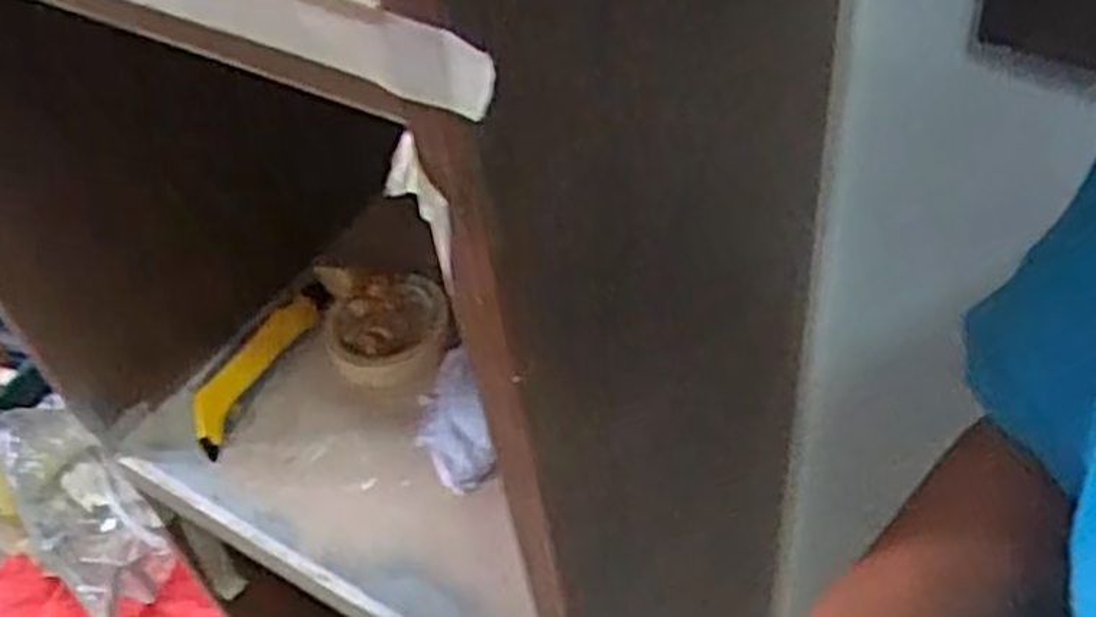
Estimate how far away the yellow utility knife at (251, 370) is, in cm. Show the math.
Edges: (316, 280), (197, 440)
Physical size across the view ≈ 15.3 cm
Size in the image = √((316 − 197)² + (440 − 280)²) = 199 px
Focal length ≈ 1050 px
Depth = focal length × physical size ÷ size in the image = 1050 × 15.3 ÷ 199 = 80.7 cm
